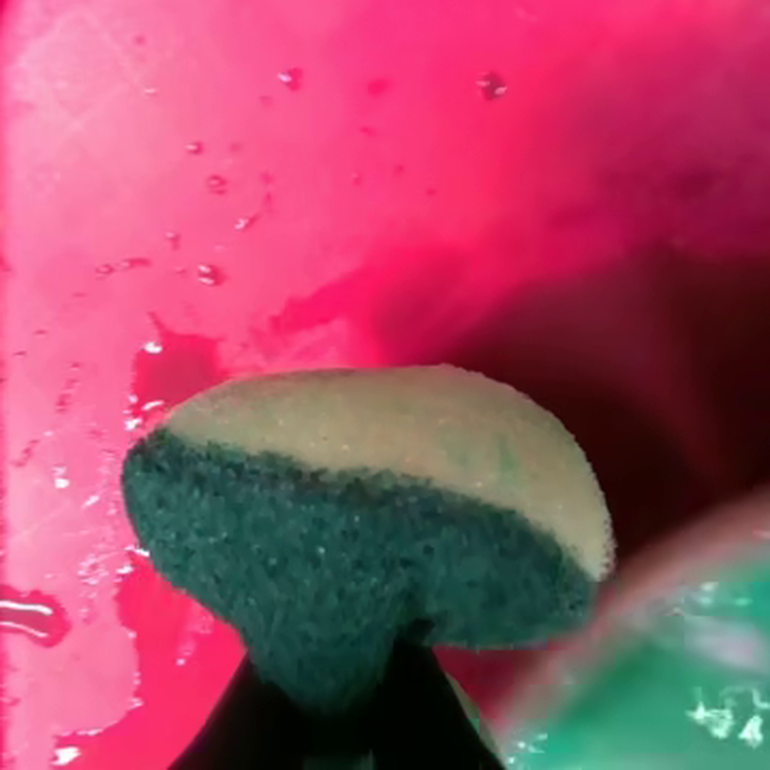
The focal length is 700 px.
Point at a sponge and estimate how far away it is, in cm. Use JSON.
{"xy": [368, 510], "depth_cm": 7.0}
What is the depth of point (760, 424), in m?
0.13
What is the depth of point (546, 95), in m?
0.11
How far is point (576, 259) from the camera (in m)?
0.12
